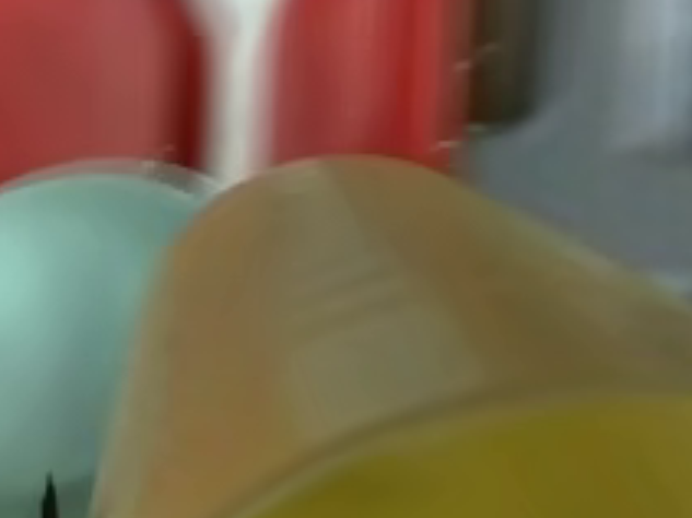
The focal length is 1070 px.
camera to the spot at pixel x=687, y=290 distance pls
Round it.
approx. 31 centimeters
camera to the spot at pixel x=37, y=162 distance pls
Round it.
approx. 25 centimeters
camera to the spot at pixel x=116, y=67 distance pls
Round it.
approx. 26 centimeters
camera to the spot at pixel x=444, y=149 distance pls
Round it.
approx. 33 centimeters
